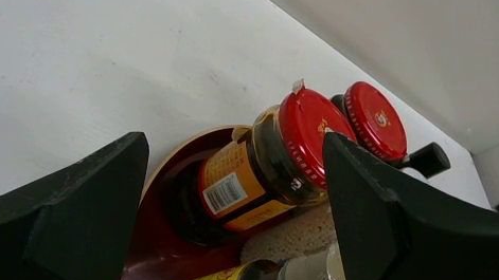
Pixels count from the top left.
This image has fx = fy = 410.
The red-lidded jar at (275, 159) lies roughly 9.0 cm from the fingertips.
